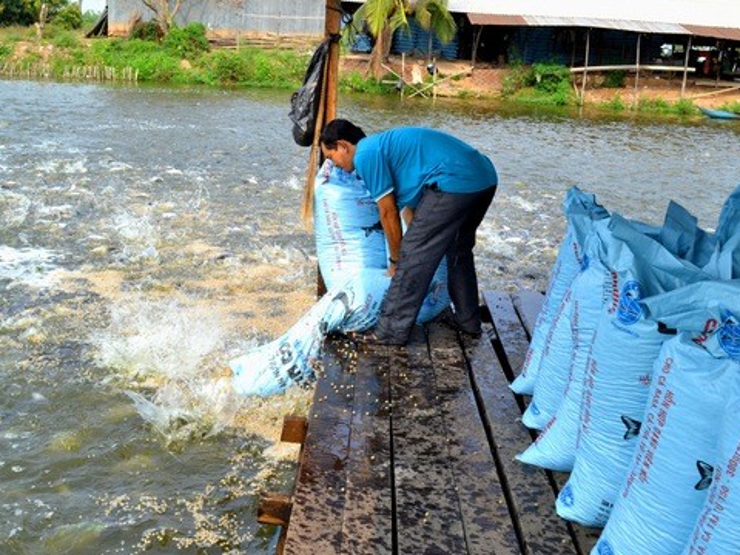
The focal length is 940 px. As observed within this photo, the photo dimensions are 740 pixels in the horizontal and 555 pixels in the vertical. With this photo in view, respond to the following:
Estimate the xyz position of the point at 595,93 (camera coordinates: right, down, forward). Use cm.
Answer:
(736, -600, 3067)

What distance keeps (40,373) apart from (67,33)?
3051 cm

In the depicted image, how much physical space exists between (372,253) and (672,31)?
87.3 ft

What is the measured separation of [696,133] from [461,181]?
2022 cm

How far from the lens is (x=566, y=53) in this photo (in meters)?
32.7

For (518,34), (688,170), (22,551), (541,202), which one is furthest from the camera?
(518,34)

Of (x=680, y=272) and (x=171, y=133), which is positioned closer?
(x=680, y=272)

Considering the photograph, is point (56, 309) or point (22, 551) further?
point (56, 309)

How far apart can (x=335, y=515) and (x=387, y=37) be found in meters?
29.4

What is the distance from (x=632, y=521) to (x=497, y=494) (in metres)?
0.64

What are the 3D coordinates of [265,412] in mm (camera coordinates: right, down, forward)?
(-599, 776, 5385)

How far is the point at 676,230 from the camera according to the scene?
3417mm

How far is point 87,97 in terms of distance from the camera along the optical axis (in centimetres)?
2323

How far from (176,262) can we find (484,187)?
14.6 ft

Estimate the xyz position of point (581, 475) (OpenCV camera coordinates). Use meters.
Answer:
(0.65, 0.61, 2.88)

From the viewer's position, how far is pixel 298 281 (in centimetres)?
819

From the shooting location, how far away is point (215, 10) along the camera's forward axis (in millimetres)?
34847

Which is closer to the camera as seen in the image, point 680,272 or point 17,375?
point 680,272

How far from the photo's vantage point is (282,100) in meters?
26.0

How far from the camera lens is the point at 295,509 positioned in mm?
2985

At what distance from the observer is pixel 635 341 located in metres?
2.74

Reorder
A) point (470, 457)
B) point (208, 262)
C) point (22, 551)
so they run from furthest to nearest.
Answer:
point (208, 262), point (22, 551), point (470, 457)

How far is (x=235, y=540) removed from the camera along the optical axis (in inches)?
168
